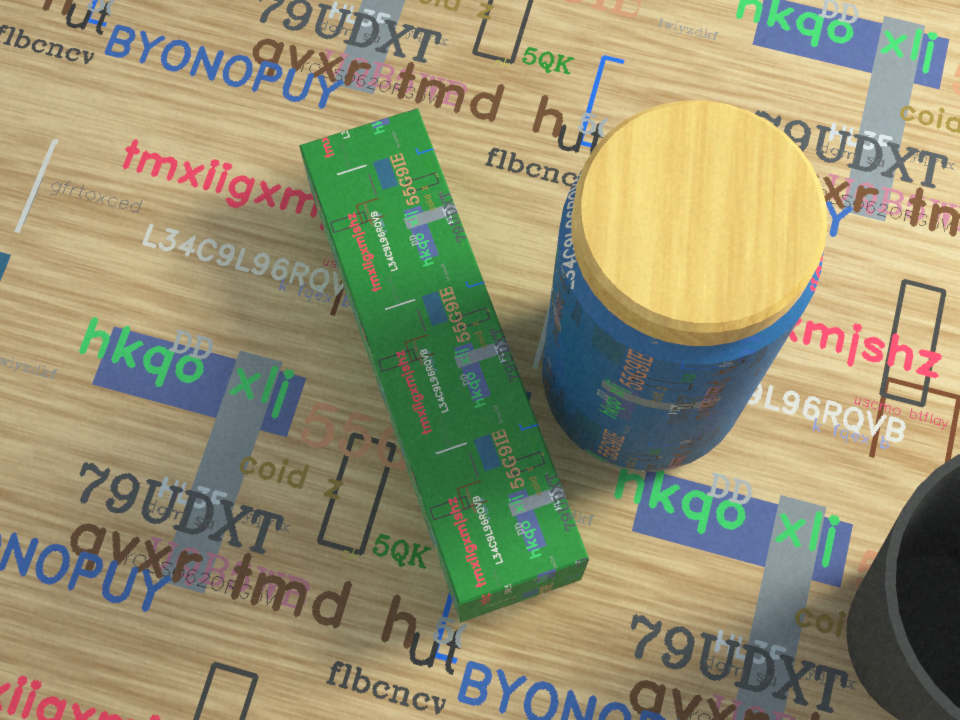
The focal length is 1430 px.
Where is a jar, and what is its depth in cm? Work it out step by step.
Location: (677, 280)
Endpoints: (561, 219), (781, 347)
Apparent span = sqrt((781 - 561)^2 + (347 - 219)^2) = 255 px
Real span: about 7.3 cm
Depth = focal length * real span / apparent span = 1430 * 7.3 / 255 = 40.9 cm
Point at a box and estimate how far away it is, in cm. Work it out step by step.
Location: (443, 367)
Endpoints: (363, 125), (527, 598)
Apparent span = sqrt((527 - 363)^2 + (598 - 125)^2) = 501 px
Real span: about 18.0 cm
Depth = focal length * real span / apparent span = 1430 * 18.0 / 501 = 51.4 cm
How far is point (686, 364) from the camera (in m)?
0.398
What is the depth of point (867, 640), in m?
0.453
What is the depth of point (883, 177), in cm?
55.9
